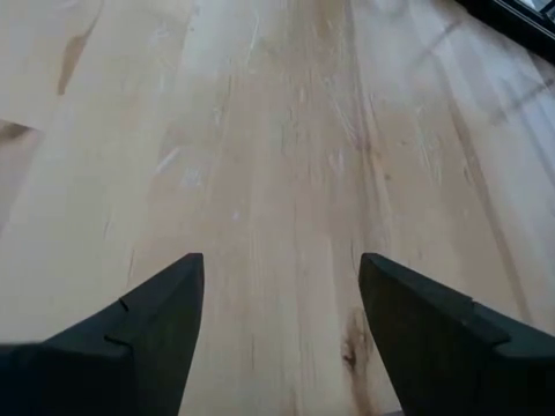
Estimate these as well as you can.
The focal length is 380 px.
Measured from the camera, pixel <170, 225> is 5.8 inches away.
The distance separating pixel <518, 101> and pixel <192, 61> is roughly 14.3 inches.
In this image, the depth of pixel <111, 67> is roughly 6.7 inches.
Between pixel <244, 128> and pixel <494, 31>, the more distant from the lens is pixel <494, 31>.
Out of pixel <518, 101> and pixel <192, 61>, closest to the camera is pixel <192, 61>.
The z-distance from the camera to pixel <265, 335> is 5.7 inches.
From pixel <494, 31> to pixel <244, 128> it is 17.8 inches.
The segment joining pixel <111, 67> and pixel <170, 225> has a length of 3.3 inches.
